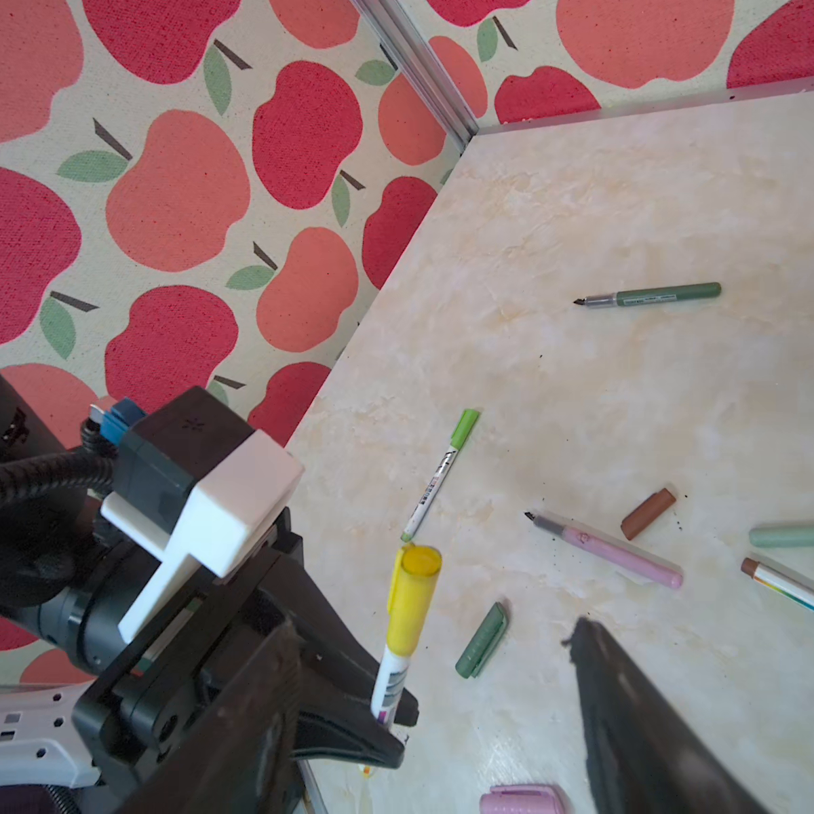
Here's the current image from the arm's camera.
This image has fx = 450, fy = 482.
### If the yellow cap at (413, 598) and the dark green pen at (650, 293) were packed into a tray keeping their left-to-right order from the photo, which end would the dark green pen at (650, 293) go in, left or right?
Right.

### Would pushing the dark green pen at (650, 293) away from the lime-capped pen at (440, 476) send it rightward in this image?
Yes.

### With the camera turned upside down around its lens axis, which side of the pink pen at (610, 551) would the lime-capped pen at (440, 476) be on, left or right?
Right.

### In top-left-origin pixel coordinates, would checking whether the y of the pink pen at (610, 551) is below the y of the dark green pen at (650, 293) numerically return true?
No.

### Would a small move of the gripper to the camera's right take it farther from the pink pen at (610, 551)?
No.

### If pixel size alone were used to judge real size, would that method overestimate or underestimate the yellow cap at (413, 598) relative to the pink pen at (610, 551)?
Overestimate.

